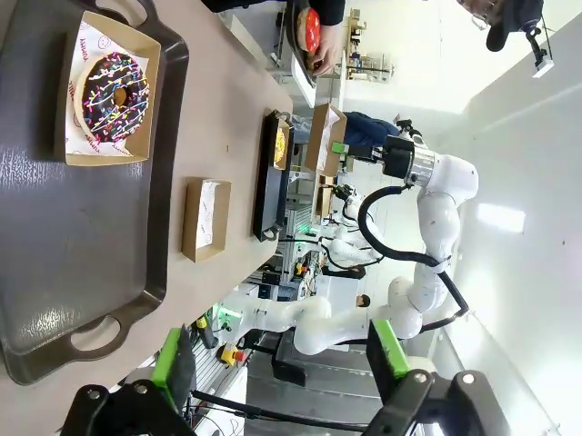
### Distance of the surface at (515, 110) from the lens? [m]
2.57 metres.

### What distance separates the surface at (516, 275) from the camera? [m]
2.28 metres.

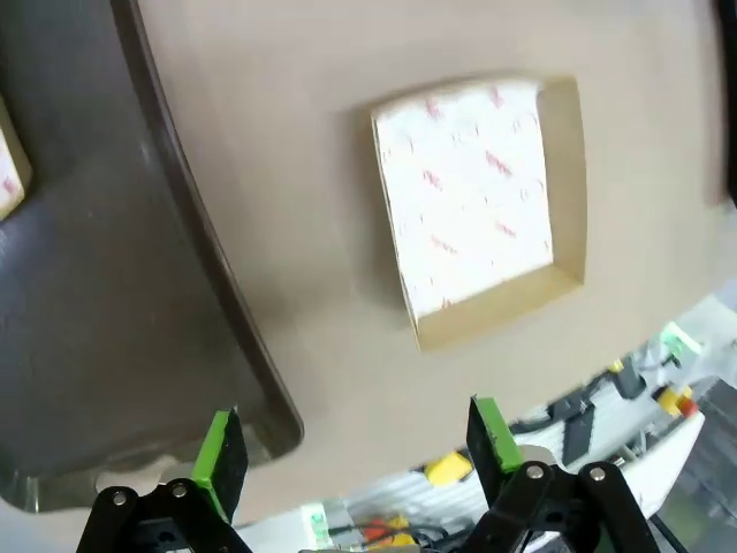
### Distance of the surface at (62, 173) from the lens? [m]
0.17 metres.

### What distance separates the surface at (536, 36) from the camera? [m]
0.22 metres.

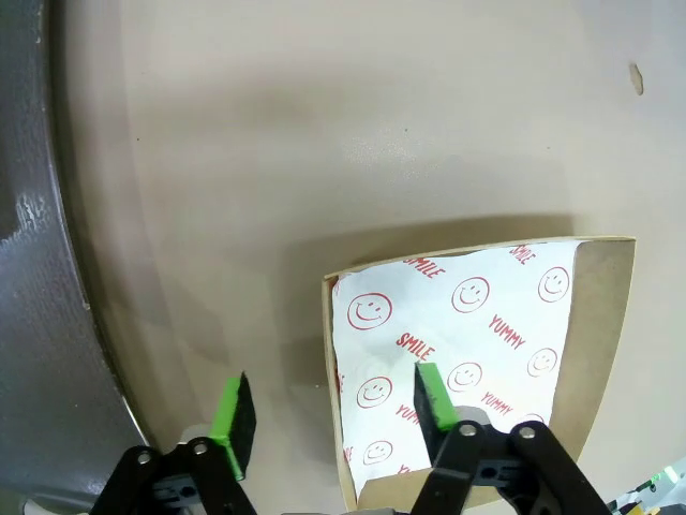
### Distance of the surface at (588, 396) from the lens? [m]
0.17 metres.

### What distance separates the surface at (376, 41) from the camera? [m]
0.13 metres.

